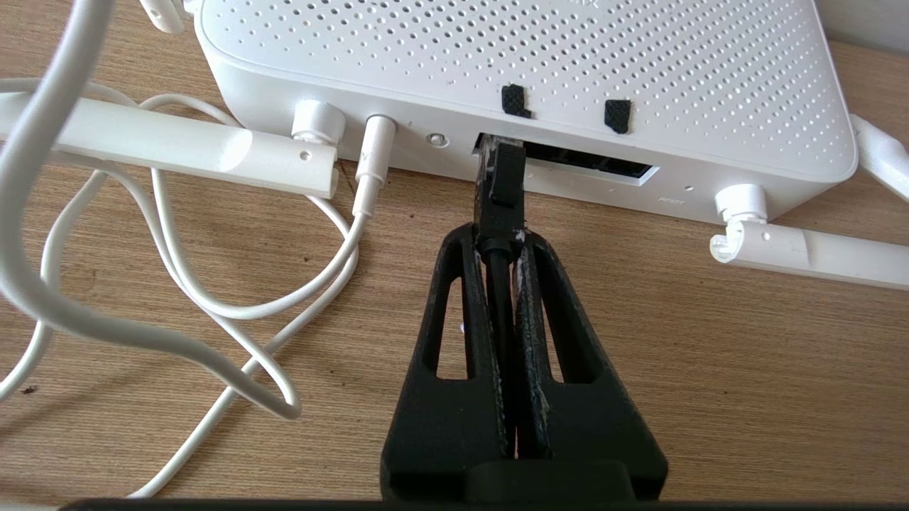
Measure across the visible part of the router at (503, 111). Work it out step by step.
Actual span ~ 17.6 cm
Edge pixels: (231, 111), (848, 111)
Apparent span = 848 - 231 = 617 px
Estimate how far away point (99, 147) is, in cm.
10.4
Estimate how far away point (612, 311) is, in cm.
14.1
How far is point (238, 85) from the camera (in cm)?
11.1
